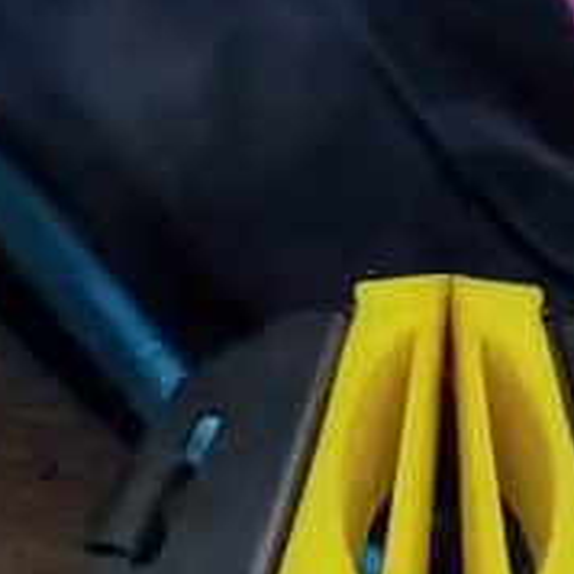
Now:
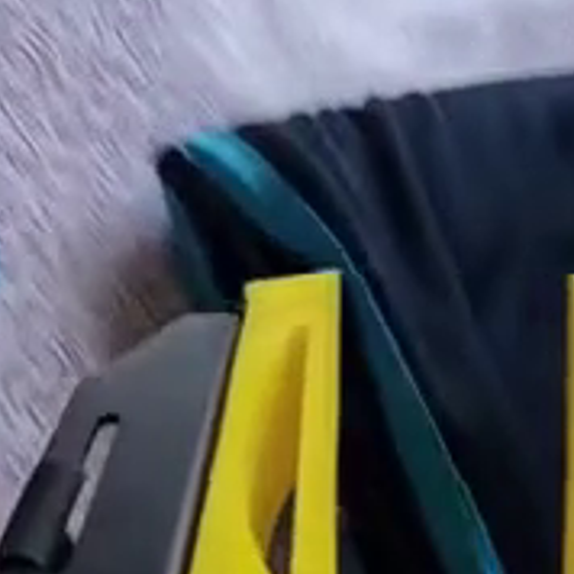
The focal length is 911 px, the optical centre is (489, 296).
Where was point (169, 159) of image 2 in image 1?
out of view
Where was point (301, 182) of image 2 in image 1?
out of view
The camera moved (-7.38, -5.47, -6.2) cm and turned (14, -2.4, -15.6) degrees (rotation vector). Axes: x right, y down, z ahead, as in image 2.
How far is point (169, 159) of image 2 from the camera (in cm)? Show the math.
Same point in image 1: out of view, so can't triangulate
Estimated depth ≈ 22.7 cm
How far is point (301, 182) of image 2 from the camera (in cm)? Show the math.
Same point in image 1: out of view, so can't triangulate
Estimated depth ≈ 23.9 cm
